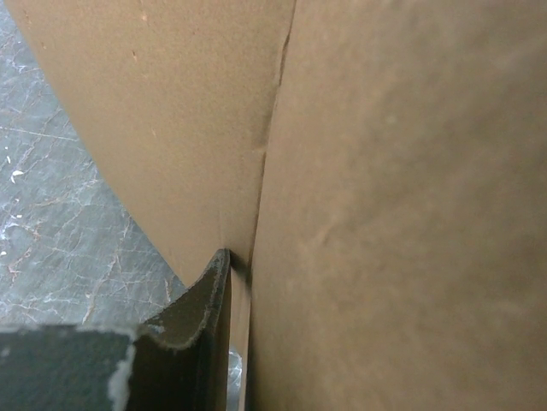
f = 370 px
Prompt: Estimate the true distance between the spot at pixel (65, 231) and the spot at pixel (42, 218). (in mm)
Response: 23 mm

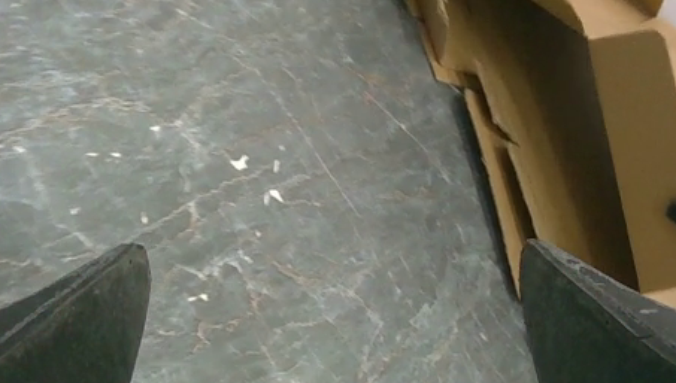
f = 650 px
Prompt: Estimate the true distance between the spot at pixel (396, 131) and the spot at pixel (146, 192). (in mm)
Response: 185 mm

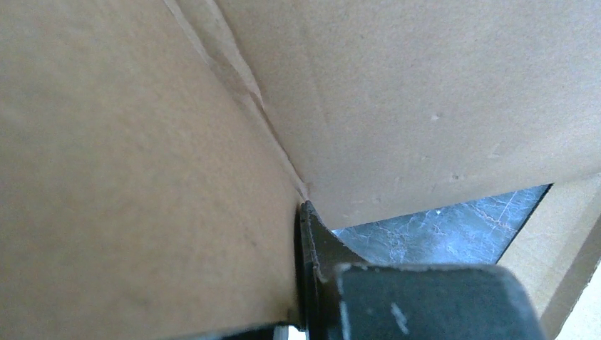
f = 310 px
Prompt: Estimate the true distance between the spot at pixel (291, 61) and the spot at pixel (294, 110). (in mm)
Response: 22 mm

